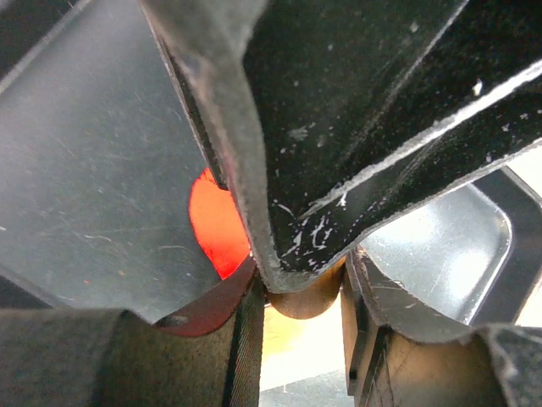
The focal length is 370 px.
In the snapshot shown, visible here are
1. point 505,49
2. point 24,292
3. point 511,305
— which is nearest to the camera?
point 505,49

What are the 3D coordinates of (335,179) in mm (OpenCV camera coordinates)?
(12, -4, 64)

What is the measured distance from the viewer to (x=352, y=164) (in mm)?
61

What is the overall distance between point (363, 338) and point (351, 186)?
0.04 m

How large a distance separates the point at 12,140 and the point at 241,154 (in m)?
0.21

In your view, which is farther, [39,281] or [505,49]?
[39,281]

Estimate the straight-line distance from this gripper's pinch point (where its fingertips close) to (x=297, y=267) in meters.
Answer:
0.06

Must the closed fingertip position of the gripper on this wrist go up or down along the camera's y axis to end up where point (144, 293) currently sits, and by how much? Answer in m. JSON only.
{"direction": "down", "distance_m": 0.031}

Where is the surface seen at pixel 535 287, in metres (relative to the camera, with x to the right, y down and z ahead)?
(0.177, 0.057, 0.225)

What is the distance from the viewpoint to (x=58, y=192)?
20.9 cm

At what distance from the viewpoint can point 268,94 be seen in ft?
0.15

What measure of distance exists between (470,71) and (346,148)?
0.83 inches

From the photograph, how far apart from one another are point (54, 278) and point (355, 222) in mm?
188

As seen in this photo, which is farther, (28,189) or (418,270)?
(418,270)

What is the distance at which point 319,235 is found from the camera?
3.04 inches

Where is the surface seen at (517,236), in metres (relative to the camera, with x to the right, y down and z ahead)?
(0.179, 0.024, 0.247)

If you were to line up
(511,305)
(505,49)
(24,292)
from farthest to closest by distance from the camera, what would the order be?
(511,305) → (24,292) → (505,49)

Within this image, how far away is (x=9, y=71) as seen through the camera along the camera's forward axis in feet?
0.68

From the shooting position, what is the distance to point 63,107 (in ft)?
0.69

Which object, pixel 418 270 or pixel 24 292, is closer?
pixel 24 292

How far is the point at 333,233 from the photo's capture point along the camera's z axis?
0.08m

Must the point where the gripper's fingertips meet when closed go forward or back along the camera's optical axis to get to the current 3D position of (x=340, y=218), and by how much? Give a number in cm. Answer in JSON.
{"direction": "back", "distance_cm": 7.3}

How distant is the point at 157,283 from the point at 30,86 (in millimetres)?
126

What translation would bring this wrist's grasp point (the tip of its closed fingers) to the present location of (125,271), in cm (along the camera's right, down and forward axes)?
(-9.6, 1.9, 6.4)

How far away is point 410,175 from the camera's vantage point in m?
0.07

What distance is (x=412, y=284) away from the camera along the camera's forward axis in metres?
0.24

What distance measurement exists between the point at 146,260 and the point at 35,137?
8.8 centimetres
